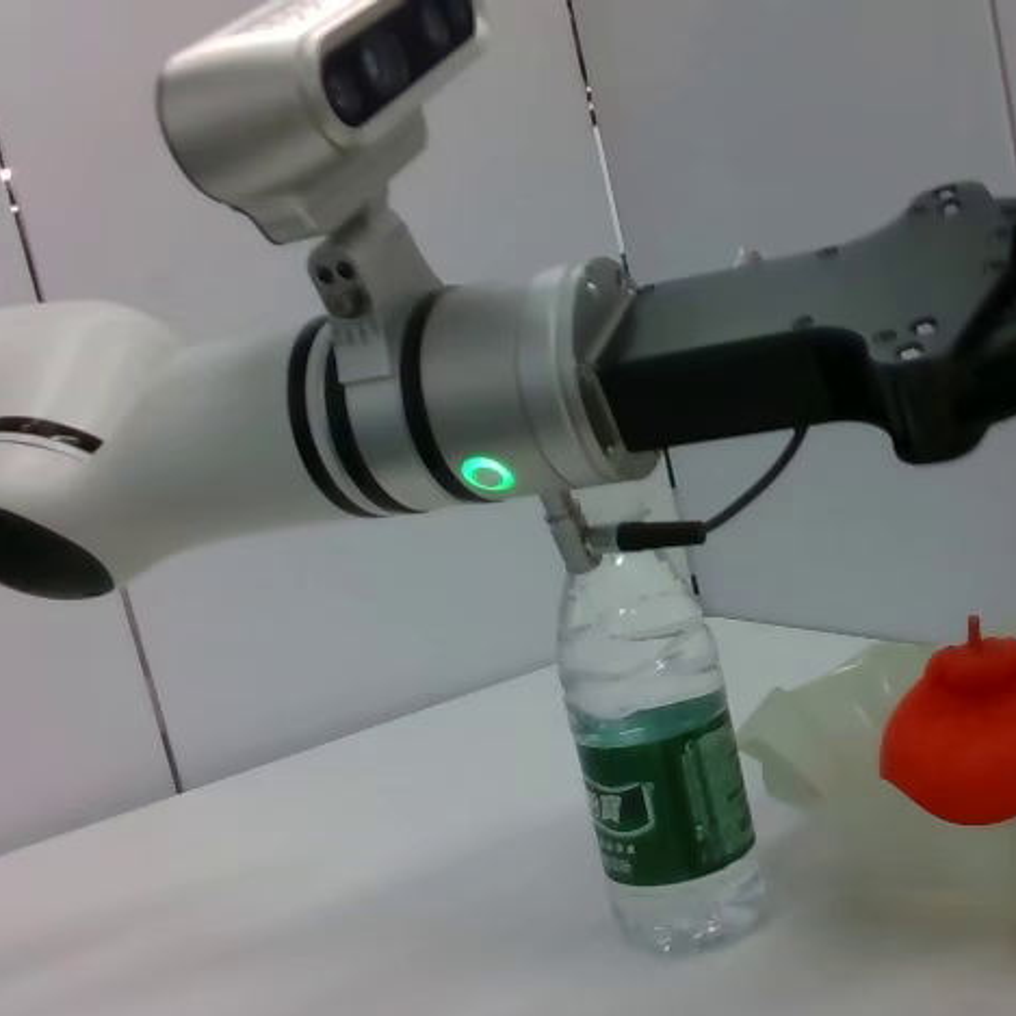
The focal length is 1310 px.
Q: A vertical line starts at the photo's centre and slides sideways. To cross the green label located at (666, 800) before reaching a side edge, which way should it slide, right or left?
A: Right
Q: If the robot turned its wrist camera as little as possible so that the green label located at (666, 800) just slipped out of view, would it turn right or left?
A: Left
